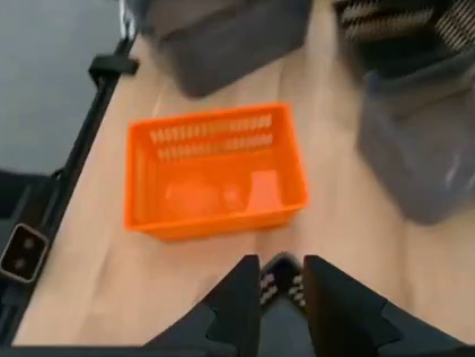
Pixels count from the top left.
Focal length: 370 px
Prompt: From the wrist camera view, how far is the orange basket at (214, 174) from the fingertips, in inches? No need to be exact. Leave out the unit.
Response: 11

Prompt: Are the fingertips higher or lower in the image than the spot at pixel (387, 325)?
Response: higher

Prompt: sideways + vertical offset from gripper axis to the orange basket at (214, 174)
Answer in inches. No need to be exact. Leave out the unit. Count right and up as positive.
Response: (-2, -2)

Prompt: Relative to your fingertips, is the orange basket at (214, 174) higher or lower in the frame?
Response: higher

